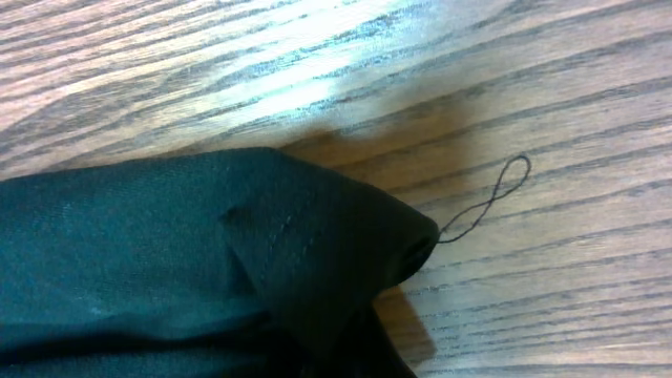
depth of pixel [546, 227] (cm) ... 10.7
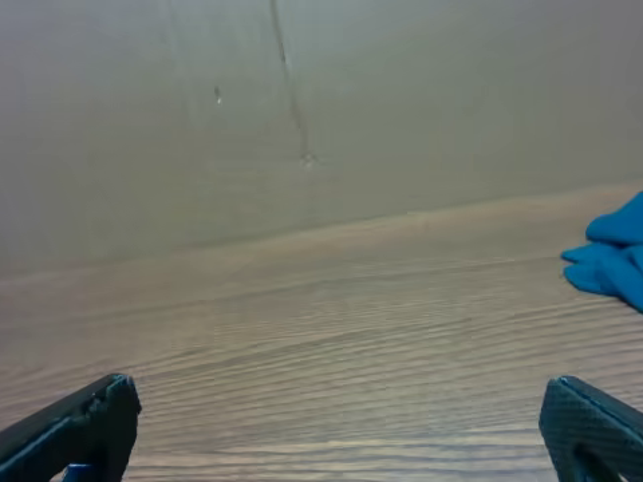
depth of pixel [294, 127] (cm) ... 59.4
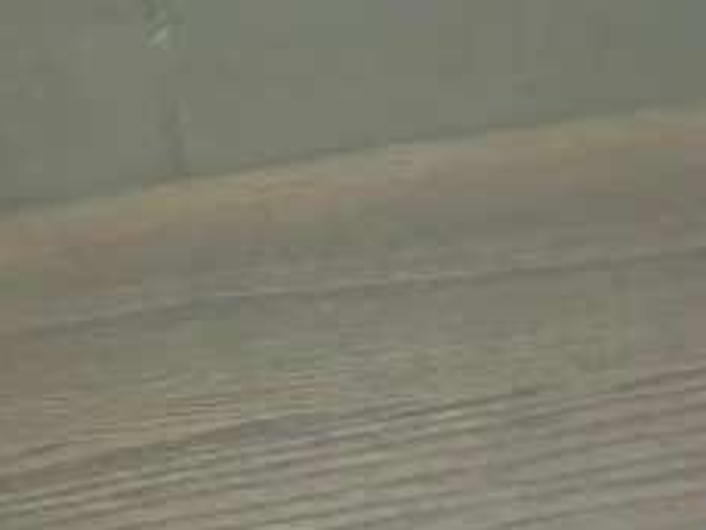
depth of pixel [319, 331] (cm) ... 46.3
